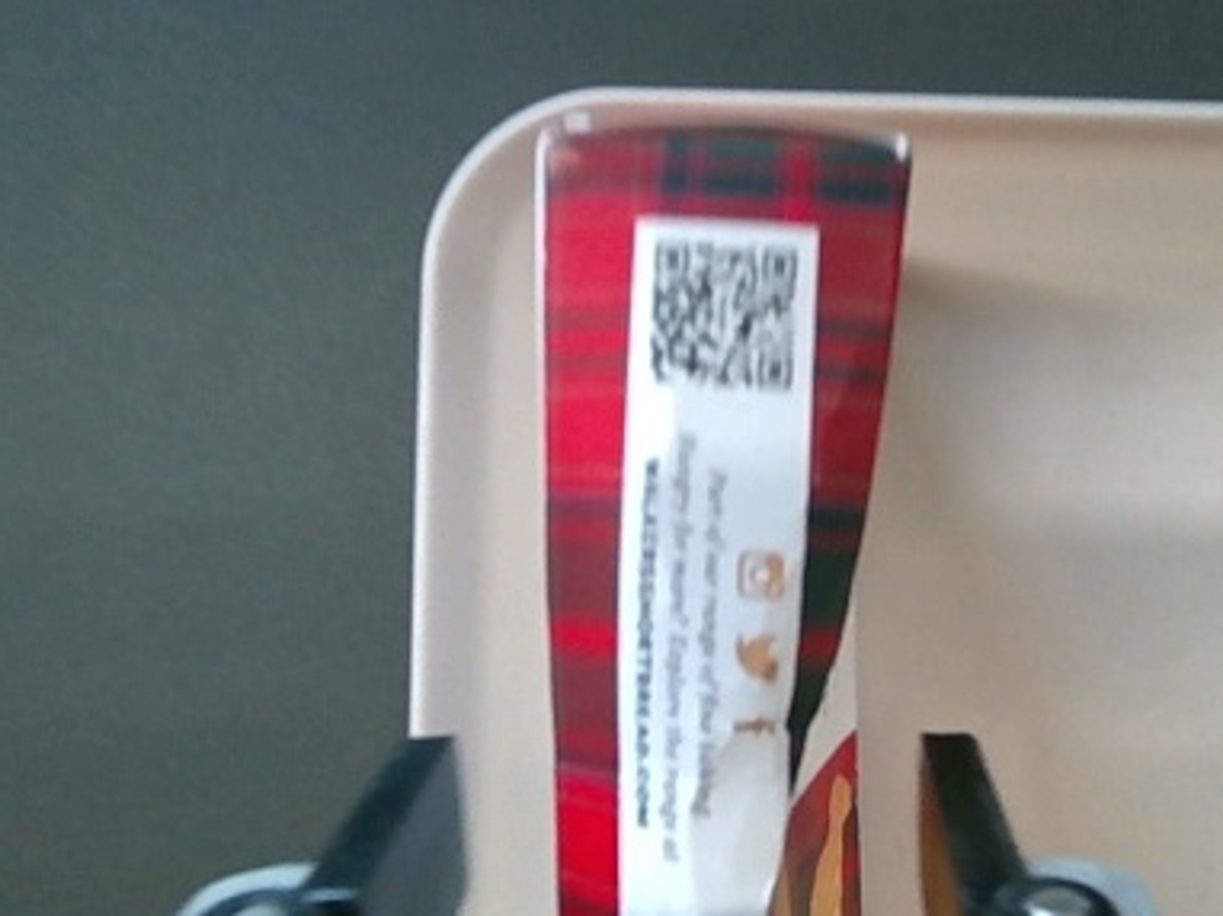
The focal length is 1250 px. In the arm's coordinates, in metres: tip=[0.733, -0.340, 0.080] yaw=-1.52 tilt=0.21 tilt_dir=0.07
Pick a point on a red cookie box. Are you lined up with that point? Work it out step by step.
Red cookie box: pixel (712, 651)
Going straight down, the gripper lands at: (675, 773)
Gap right in the picture: about 0.007 m
Gap up in the picture: about 0.023 m
Picture right, in the arm's axes = (cos(yaw), sin(yaw)) = (cos(-1.52), sin(-1.52)) = (0.051, -0.999)
Picture up, in the arm's axes = (-sin(yaw), cos(yaw)) = (0.999, 0.051)
Move = gap right * picture right + gap up * picture up = 0.007 * (0.051, -0.999) + 0.023 * (0.999, 0.051) = (0.023, -0.006) m
New position = tip + move = (0.733, -0.340) + (0.023, -0.006) = (0.756, -0.346) m
Distance to move = sqrt(0.023^2 + (-0.006)^2) = 0.024 m
Lined up (within 0.02 m)? 0.024 >= 0.02, so no
